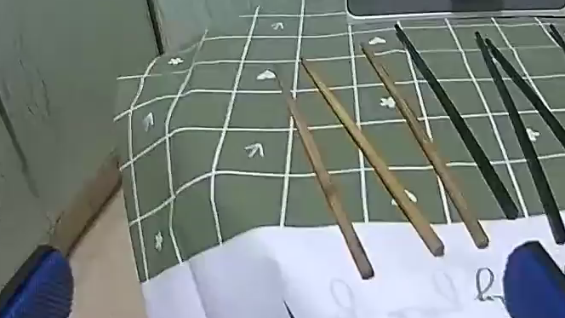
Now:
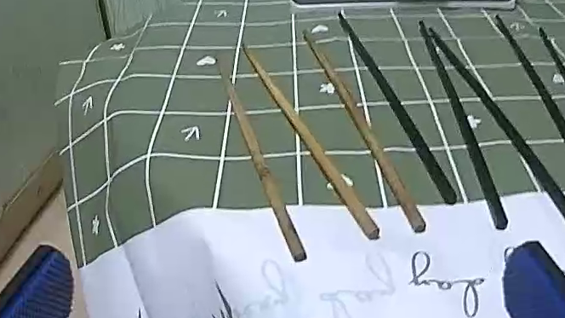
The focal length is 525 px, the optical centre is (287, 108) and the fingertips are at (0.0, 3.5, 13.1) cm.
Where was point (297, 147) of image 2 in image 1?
[361, 163]
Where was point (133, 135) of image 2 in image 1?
[195, 151]
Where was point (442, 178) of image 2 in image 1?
[504, 193]
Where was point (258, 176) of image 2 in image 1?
[323, 193]
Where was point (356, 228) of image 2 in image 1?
[421, 245]
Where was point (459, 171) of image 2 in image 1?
[520, 186]
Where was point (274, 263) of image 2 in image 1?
[342, 281]
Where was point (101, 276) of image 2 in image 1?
[164, 292]
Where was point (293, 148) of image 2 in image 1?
[356, 164]
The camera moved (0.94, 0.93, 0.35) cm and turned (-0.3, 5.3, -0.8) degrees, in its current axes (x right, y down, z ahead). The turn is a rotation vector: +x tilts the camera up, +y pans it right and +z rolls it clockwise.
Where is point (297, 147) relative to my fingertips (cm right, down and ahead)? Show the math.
In image 1: (361, 163)
Lens distortion: small
With the camera's turn undone = (361, 163) rotated by (0.3, -5.3, 0.8) degrees = (311, 160)
Shift in x = 311 - 297 = 14 px
Pixels from centre = 311 - 287 = 24 px
Depth = (focal length · move right - pixels from centre · move ahead) / shift = (525 · 0.94 - 24 · 0.35) / 14 = (493.5 - 8.4) / 14 = 485.1 / 14 = 34.6 cm
Right of the camera = (x - centre x) · depth / focal length = (297 - 287) · 34.6 / 525 = 0.7 cm
Down from the camera = (y - centre y) · depth / focal length = (147 - 108) · 34.6 / 525 = 2.6 cm
From the fingertips = (right, down, depth) - fingertips = (0.7, 2.6, 34.6) - (0.0, 3.5, 13.1) = (0.7, -0.9, 21.5) cm
Would closing now pinch that exact spot? no
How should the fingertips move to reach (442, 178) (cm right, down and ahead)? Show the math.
In image 1: (504, 193)
Lens distortion: too large to triangulate
Estimated depth ≈ 30.8 cm
Right of the camera ≈ 9.5 cm
Down from the camera ≈ 4.3 cm
From the fingertips = (right, down, depth) - fingertips = (9.5, 4.3, 30.8) - (0.0, 3.5, 13.1) = (9.5, 0.8, 17.7) cm
Would closing now pinch that exact spot? no
